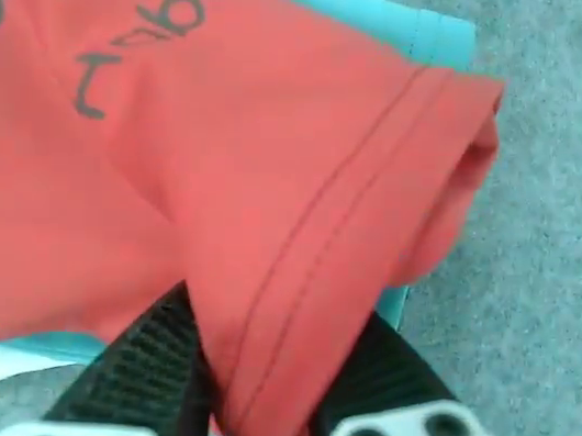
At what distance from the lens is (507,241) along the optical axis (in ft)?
0.79

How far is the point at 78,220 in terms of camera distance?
0.13 meters

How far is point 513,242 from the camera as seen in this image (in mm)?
241

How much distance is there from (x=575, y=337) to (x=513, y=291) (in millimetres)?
44

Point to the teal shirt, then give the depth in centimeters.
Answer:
(433, 34), 15.5 centimeters

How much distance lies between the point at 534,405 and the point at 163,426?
22.6 centimetres

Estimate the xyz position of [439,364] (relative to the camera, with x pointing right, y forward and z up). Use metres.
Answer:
(0.070, 0.237, -0.068)

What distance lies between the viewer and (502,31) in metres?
0.23

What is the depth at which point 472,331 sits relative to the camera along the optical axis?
239 mm

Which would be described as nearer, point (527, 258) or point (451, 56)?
point (451, 56)

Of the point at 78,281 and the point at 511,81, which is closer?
the point at 78,281

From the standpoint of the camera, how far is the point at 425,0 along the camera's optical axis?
222 millimetres

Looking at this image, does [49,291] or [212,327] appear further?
[49,291]

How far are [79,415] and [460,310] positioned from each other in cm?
19.4

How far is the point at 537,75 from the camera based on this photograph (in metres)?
0.24

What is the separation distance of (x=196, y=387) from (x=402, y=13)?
12.7 centimetres

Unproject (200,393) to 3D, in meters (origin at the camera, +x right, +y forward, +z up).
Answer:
(-0.017, 0.095, -0.033)

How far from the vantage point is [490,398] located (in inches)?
9.59
